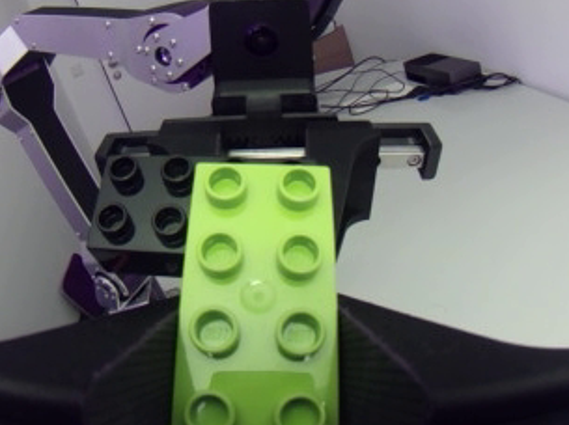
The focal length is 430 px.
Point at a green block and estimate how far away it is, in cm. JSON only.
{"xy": [256, 340], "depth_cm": 8.7}
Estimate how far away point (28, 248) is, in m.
1.650
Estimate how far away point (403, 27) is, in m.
1.453
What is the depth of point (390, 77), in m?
1.275
